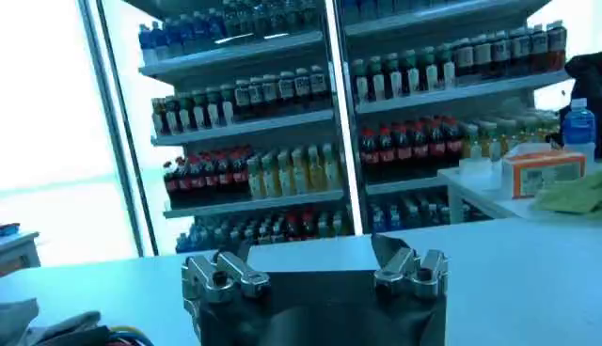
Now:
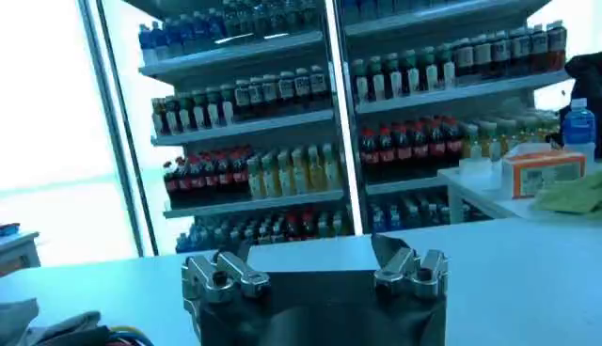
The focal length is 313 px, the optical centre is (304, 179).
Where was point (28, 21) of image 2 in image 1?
out of view
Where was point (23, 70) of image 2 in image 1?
out of view
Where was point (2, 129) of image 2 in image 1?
out of view
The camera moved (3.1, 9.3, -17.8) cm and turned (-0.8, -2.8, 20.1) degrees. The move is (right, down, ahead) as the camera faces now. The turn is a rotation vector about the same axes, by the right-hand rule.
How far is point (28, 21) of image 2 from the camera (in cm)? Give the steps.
Same point in image 1: out of view, so can't triangulate
Depth by eye ≈ 188.2 cm
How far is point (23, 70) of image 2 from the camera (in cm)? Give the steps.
Same point in image 1: out of view, so can't triangulate
Depth by eye ≈ 205.9 cm
